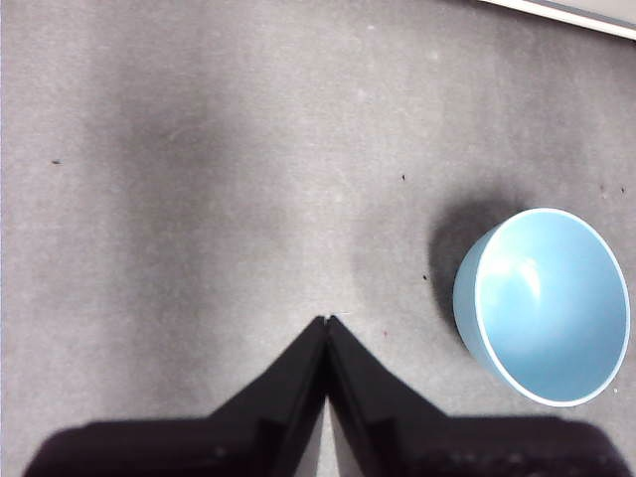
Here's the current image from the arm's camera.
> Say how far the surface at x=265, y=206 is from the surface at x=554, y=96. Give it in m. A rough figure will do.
0.27 m
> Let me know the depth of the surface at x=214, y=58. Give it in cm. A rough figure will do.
29 cm
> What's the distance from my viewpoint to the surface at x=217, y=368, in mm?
257 mm
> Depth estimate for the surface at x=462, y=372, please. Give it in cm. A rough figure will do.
31 cm
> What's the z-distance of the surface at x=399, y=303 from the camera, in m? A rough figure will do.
0.30 m
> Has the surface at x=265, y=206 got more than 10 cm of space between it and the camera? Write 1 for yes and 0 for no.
1
